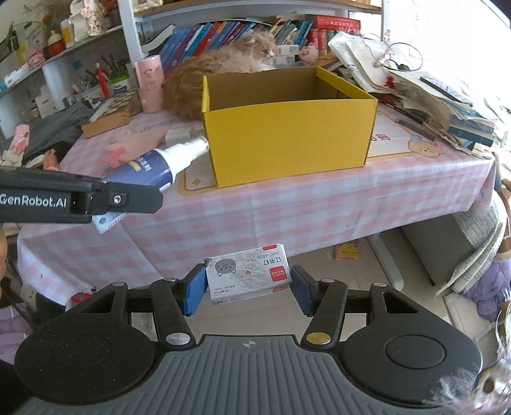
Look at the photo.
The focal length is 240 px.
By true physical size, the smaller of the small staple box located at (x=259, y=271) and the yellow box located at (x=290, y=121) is the small staple box.
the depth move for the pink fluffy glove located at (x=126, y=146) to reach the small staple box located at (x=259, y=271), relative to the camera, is closer
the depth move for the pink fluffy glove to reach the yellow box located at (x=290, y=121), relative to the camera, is closer
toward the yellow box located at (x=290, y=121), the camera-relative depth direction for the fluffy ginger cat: closer
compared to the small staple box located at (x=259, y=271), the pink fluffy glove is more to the left in this shot.
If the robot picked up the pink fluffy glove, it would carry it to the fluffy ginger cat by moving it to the right in the frame.
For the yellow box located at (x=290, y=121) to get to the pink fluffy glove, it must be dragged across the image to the left.
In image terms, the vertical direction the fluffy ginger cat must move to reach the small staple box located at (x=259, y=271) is down.
